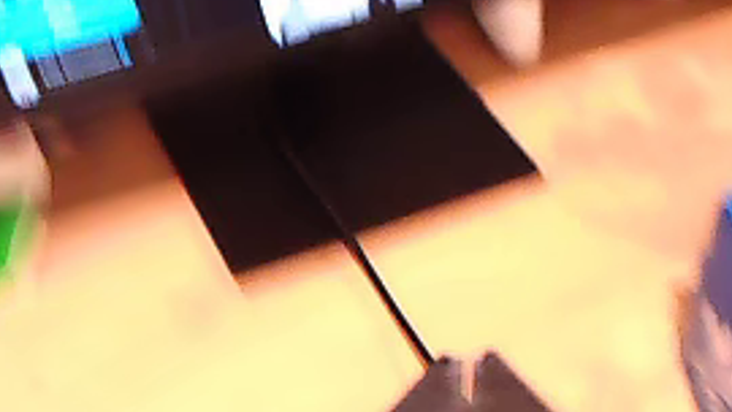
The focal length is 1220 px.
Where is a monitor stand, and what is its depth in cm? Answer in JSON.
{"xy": [361, 134], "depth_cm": 70.9}
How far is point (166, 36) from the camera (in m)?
0.56
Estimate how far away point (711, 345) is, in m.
0.54
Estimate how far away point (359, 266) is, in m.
0.63
